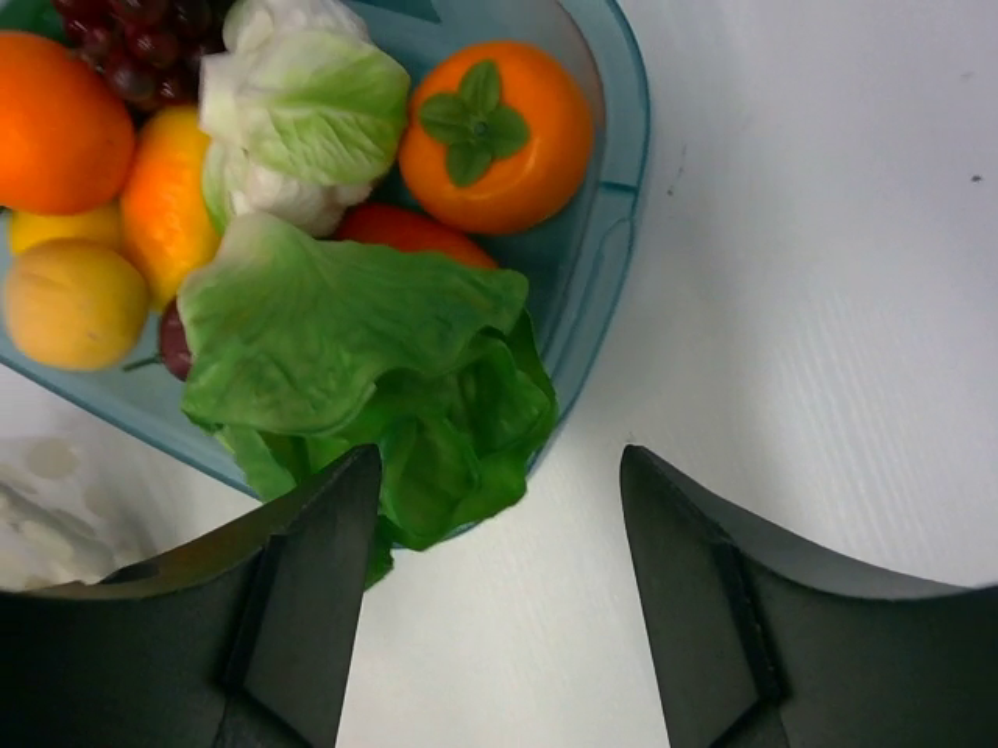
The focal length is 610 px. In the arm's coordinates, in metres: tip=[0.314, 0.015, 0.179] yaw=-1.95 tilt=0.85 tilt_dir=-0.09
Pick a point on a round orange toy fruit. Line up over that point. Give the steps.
Round orange toy fruit: at (496, 139)
Spot straight below the gripper: (578, 413)
Error right in the picture ≈ -0.035 m
Error up in the picture ≈ 0.112 m
Picture right, in the arm's axes = (cos(yaw), sin(yaw)) = (cos(-1.95), sin(-1.95)) = (-0.370, -0.929)
Picture up, in the arm's axes = (-sin(yaw), cos(yaw)) = (0.929, -0.370)
Move = error right × picture right + error up × picture up = -0.035 × (-0.370, -0.929) + 0.112 × (0.929, -0.370) = (0.117, -0.009) m
Goal = tip + move = (0.314, 0.015) + (0.117, -0.009) = (0.431, 0.006) m
Distance to move = √(0.117² + (-0.009)²) = 0.117 m
Lined up already (within 0.02 m)? 0.117 ≥ 0.02, so no
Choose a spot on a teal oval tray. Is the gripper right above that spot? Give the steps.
Teal oval tray: at (622, 109)
Spot straight below the gripper: (578, 413)
Error right in the picture ≈ 0.019 m
Error up in the picture ≈ 0.111 m
Picture right, in the arm's axes = (cos(yaw), sin(yaw)) = (cos(-1.95), sin(-1.95)) = (-0.370, -0.929)
Picture up, in the arm's axes = (-sin(yaw), cos(yaw)) = (0.929, -0.370)
Move = error right × picture right + error up × picture up = 0.019 × (-0.370, -0.929) + 0.111 × (0.929, -0.370) = (0.096, -0.059) m
Goal = tip + move = (0.314, 0.015) + (0.096, -0.059) = (0.410, -0.044) m
Distance to move = √(0.096² + (-0.059)²) = 0.113 m
Lined up (within 0.02 m)? 0.113 ≥ 0.02, so no
